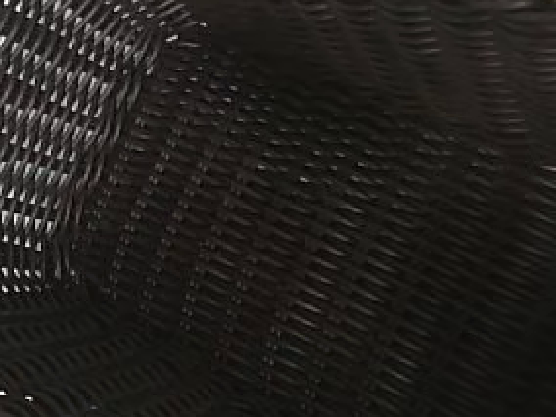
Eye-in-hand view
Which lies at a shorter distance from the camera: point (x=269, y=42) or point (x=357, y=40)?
Point (x=357, y=40) is closest.

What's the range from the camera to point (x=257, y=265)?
Its depth is about 38.1 cm.

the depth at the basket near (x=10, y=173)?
Somewhere near 39.8 cm.

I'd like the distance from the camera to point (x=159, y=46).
I'd say 42.8 cm.

